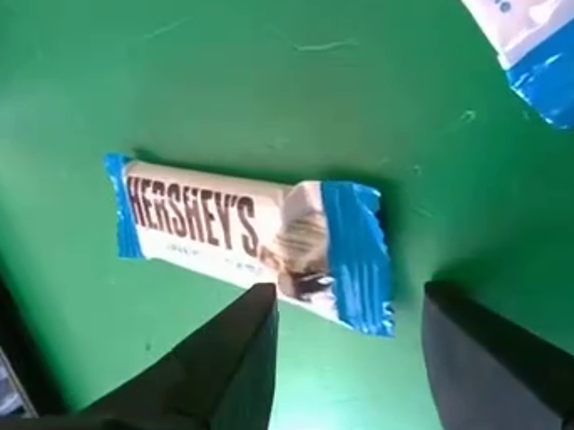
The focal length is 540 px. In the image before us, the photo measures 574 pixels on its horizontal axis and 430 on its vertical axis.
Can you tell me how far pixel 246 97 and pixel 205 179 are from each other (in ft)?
0.084

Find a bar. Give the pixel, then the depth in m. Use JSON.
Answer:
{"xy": [251, 233], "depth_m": 0.120}

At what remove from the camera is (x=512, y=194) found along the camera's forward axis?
8.2cm

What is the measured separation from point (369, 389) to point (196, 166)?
6.7cm

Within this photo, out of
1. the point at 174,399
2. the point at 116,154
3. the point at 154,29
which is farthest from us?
the point at 116,154

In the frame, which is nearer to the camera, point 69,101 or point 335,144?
point 335,144

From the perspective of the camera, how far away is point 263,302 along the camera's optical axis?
3.74 inches

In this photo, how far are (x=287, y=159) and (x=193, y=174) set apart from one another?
0.100ft

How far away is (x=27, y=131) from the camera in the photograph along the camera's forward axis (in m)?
0.189

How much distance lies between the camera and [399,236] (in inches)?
3.94

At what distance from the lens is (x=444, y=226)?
0.093 metres

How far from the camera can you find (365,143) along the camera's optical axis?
96mm

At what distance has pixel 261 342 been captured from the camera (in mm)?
83

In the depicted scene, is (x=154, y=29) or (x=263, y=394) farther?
(x=154, y=29)

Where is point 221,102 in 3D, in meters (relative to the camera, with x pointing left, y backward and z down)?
(0.014, -0.116, -0.024)

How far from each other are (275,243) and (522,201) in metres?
0.052

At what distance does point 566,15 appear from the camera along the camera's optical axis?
0.210ft

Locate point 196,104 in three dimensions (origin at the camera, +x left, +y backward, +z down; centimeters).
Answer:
(2.0, -12.2, -2.5)
